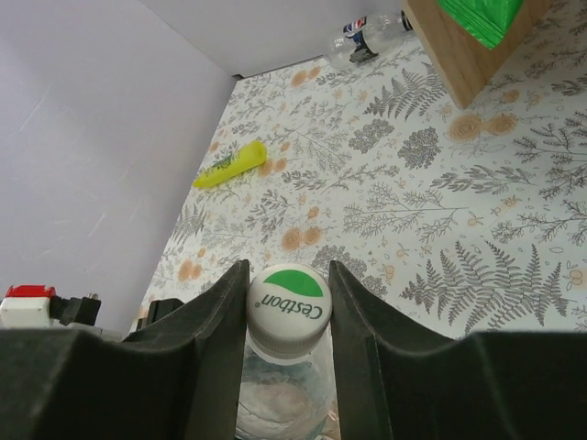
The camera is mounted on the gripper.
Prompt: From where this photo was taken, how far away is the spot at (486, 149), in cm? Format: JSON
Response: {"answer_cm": 41.7}

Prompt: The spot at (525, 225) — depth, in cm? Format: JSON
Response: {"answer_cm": 36.1}

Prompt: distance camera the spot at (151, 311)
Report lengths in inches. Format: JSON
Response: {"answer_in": 8.8}

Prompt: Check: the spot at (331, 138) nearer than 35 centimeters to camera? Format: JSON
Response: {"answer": false}

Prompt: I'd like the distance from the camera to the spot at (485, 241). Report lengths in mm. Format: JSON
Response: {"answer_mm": 380}

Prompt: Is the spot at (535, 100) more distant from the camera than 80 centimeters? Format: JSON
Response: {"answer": false}

